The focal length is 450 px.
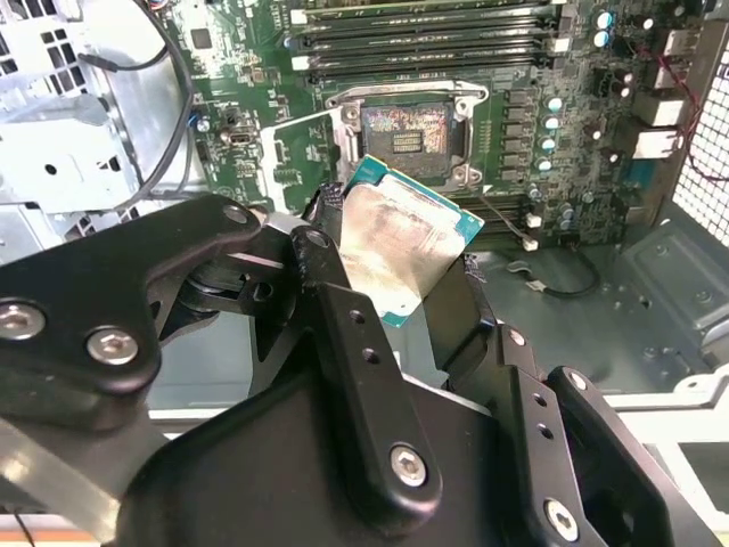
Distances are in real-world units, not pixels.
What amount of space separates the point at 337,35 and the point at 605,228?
235 mm

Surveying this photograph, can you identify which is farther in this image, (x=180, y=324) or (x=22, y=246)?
(x=22, y=246)

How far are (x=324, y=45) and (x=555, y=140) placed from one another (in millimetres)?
161

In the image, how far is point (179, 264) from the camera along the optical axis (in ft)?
0.273

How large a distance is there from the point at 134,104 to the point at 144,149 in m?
0.032

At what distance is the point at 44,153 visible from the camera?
0.742ft

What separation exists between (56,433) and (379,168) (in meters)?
0.103

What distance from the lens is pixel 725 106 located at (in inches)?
9.20

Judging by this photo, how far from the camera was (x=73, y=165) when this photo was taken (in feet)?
0.753

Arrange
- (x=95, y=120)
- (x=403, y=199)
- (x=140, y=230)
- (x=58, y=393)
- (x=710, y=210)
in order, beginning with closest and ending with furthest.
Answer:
(x=58, y=393) → (x=140, y=230) → (x=403, y=199) → (x=95, y=120) → (x=710, y=210)

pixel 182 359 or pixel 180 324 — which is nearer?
pixel 180 324

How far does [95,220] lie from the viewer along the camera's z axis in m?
0.293

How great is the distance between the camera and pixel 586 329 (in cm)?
28.0

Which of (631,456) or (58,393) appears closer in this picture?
(58,393)

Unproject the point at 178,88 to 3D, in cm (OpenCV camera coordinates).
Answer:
(-12.2, -12.2, 29.8)

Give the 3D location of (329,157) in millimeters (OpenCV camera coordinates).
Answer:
(-22, -78, 310)

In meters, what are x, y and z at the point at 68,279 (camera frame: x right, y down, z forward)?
(-0.043, 0.001, 0.066)

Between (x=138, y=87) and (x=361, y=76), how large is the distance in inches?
5.89

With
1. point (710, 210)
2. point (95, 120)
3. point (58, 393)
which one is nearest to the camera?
point (58, 393)

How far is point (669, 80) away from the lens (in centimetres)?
25.9

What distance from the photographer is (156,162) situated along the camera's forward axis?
329 millimetres

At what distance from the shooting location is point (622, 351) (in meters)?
0.261

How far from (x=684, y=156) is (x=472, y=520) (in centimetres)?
28.9
